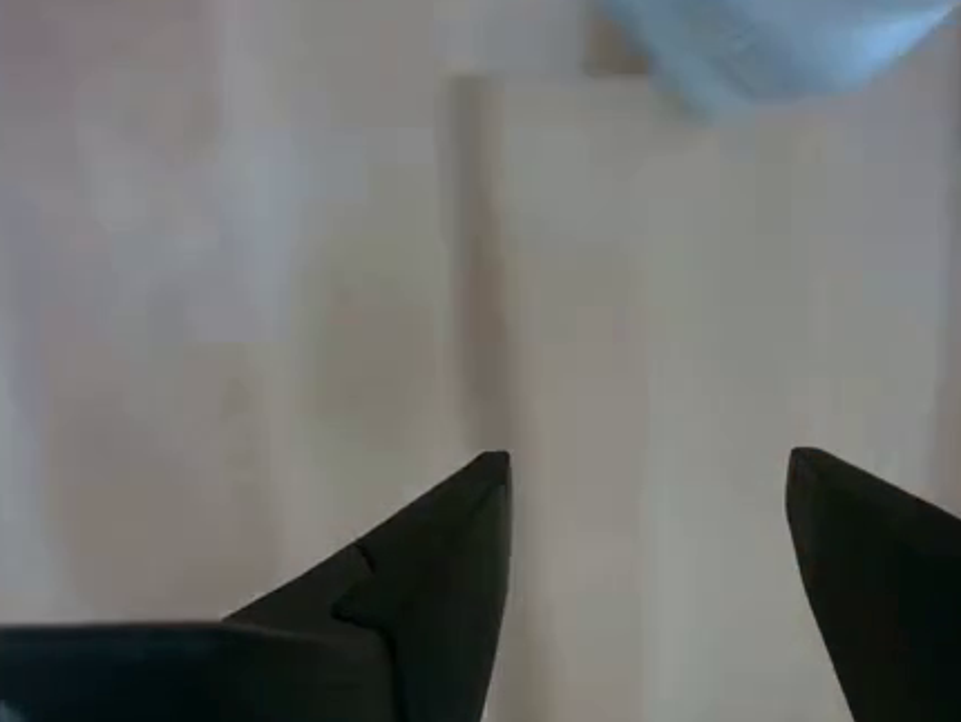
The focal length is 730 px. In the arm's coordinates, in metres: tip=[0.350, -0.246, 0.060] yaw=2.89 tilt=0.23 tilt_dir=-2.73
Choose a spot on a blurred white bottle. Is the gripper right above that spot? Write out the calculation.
Blurred white bottle: at (801, 3)
Spot straight below the gripper: (579, 387)
Gap right in the picture: about 0.018 m
Gap up in the picture: about 0.068 m
Picture right, in the arm's axes = (cos(yaw), sin(yaw)) = (cos(2.89), sin(2.89)) = (-0.969, 0.249)
Picture up, in the arm's axes = (-sin(yaw), cos(yaw)) = (-0.249, -0.969)
Move = gap right * picture right + gap up * picture up = 0.018 * (-0.969, 0.249) + 0.068 * (-0.249, -0.969) = (-0.034, -0.061) m
Goal = tip + move = (0.350, -0.246) + (-0.034, -0.061) = (0.316, -0.307) m
Length of the move = sqrt((-0.034)^2 + (-0.061)^2) = 0.070 m
Lined up (within 0.02 m)? 0.070 >= 0.02, so no
